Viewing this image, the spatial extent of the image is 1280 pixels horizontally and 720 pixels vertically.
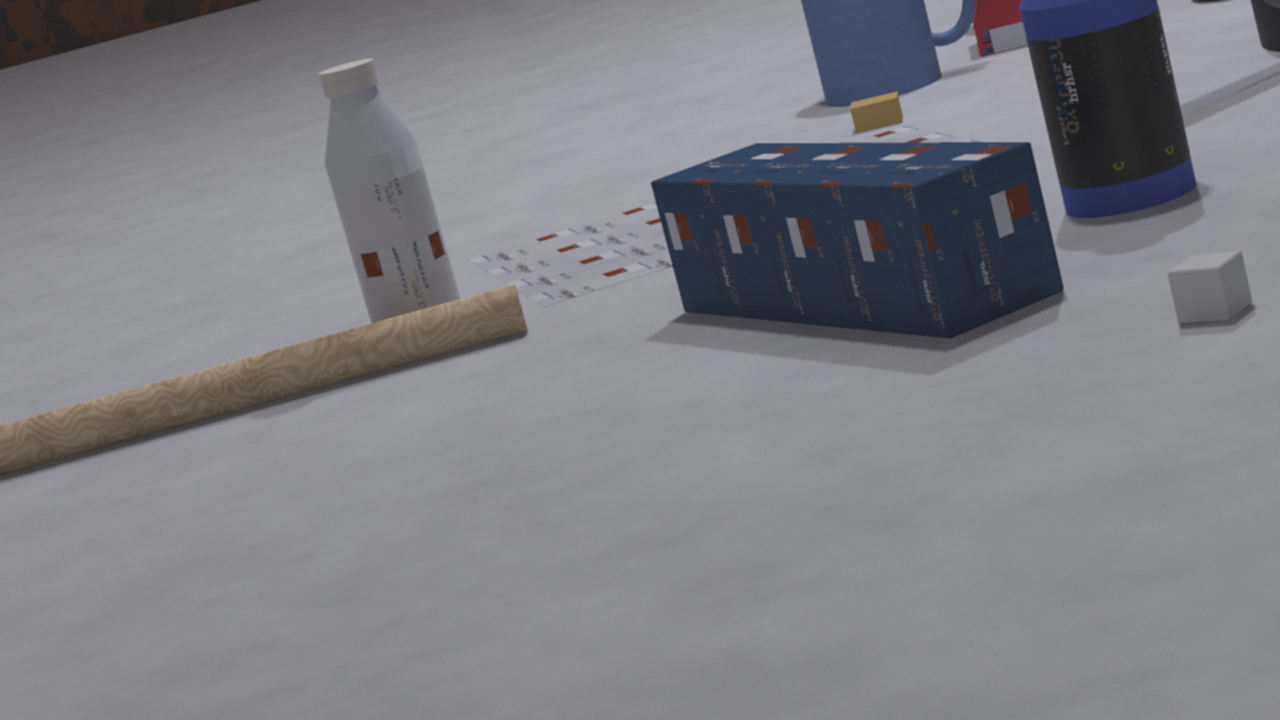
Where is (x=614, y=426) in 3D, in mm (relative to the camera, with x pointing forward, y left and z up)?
(1146, 11, -29)

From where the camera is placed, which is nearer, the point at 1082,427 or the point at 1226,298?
the point at 1082,427

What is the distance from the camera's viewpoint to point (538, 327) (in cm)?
138.7

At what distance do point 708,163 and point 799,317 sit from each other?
0.121 metres

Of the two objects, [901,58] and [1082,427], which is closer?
[1082,427]

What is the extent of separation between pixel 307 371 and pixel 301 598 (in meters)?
0.365

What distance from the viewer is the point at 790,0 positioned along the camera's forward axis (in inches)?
100.72

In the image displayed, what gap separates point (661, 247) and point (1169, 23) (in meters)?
0.498

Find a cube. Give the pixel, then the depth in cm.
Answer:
(1210,287), 105.3 cm

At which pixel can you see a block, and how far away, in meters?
(876, 112), 1.710 meters

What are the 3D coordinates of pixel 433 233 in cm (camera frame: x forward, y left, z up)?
(141.3, 11.1, 6.8)

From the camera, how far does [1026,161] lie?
45.47 inches

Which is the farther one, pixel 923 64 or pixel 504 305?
pixel 923 64

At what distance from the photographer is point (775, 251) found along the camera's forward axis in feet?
4.059

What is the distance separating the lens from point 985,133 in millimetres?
1596

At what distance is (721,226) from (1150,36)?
0.746ft

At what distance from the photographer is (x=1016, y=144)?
3.795ft

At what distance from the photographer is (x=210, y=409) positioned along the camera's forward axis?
137.0 cm

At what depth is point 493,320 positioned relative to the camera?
137.0 centimetres
